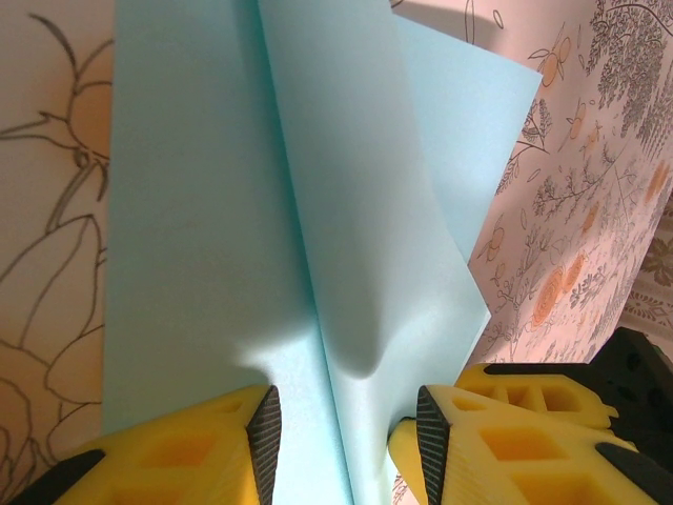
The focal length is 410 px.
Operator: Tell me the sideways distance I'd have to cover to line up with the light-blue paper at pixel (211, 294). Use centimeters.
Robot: 2.5cm left.
